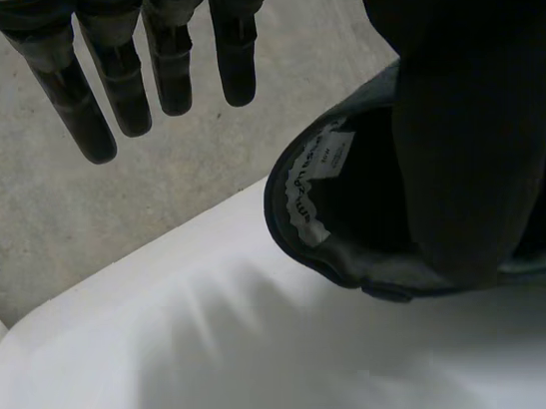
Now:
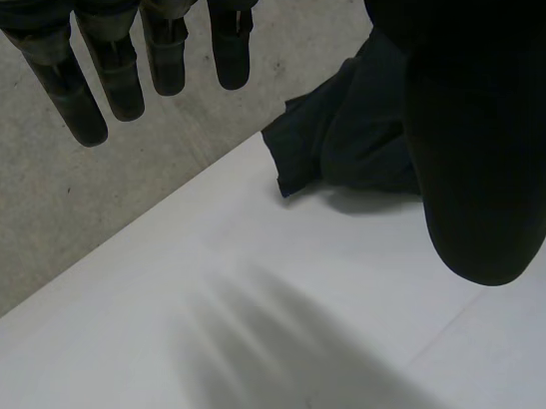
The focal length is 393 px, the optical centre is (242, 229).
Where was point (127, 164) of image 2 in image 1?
[288, 93]
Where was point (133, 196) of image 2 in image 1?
[288, 134]
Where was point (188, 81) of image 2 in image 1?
hidden
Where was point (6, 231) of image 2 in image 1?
[142, 155]
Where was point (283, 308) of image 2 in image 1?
out of view
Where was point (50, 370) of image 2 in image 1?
[249, 296]
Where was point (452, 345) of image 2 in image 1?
out of view
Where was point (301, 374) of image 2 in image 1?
out of view
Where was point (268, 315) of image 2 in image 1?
out of view
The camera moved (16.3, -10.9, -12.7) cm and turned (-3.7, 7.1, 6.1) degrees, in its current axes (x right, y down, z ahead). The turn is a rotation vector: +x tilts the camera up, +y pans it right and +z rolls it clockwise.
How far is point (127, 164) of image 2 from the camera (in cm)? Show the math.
Match in image 1: (288, 93)
Lens distortion: small
Corrected for the turn = (288, 93) rotated by (3.7, -7.1, -6.1) degrees = (223, 63)
Disparity in y = 63 − 164 = -101 px
Pixels from centre = 63 − 229 = -166 px
Depth = (focal length × move down − pixels from centre × move ahead) / disparity = (393 × (-10.9) − (-166) × (-12.7)) / (-101) = (-4283.7 − 2108.2) / (-101) = -6391.9 / (-101) = 63.3 cm
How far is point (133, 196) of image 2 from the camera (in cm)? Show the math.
Match in image 1: (288, 134)
Lens distortion: small
Corrected for the turn = (288, 134) rotated by (3.7, -7.1, -6.1) degrees = (228, 105)
Disparity in x = 228 − 133 = 95 px
Pixels from centre = 228 − 242 = -14 px
Depth = (focal length × move right − pixels from centre × move ahead) / disparity = (393 × 16.3 − (-14) × (-12.7)) / 95 = (6405.9 − 177.8) / 95 = 6228.1 / 95 = 65.6 cm
